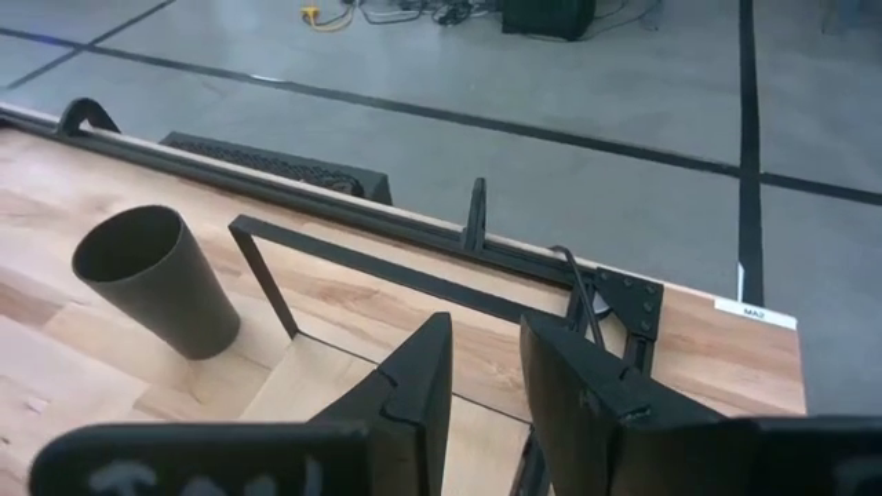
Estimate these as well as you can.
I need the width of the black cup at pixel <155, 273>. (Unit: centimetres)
8cm
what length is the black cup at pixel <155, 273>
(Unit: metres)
0.14m
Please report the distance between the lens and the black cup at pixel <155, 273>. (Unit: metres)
0.31m
